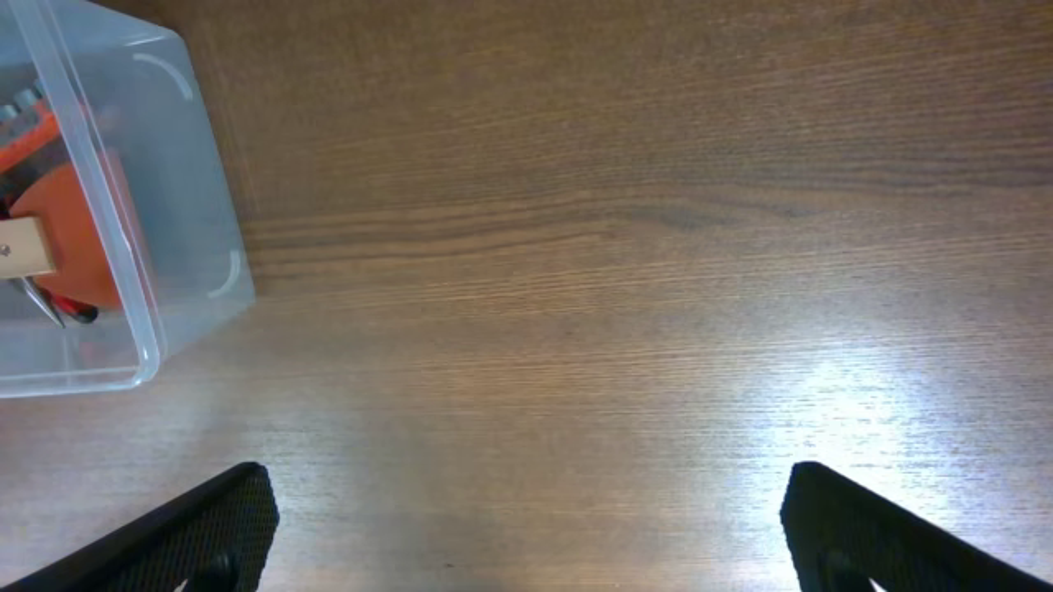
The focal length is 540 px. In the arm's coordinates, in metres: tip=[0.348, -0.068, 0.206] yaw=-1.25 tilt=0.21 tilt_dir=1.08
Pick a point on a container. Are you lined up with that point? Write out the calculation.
Container: pixel (107, 63)
Spot straight below the gripper: (580, 252)
Gap right in the picture ≈ -0.215 m
Gap up in the picture ≈ 0.094 m
Picture right, in the arm's axes = (cos(yaw), sin(yaw)) = (cos(-1.25), sin(-1.25)) = (0.315, -0.949)
Picture up, in the arm's axes = (-sin(yaw), cos(yaw)) = (0.949, 0.315)
Move = gap right × picture right + gap up × picture up = -0.215 × (0.315, -0.949) + 0.094 × (0.949, 0.315) = (0.021, 0.234) m
Target = tip + move = (0.348, -0.068) + (0.021, 0.234) = (0.369, 0.166) m
Distance to move = √(0.021² + 0.234²) = 0.235 m
Lined up (within 0.02 m)? 0.235 ≥ 0.02, so no
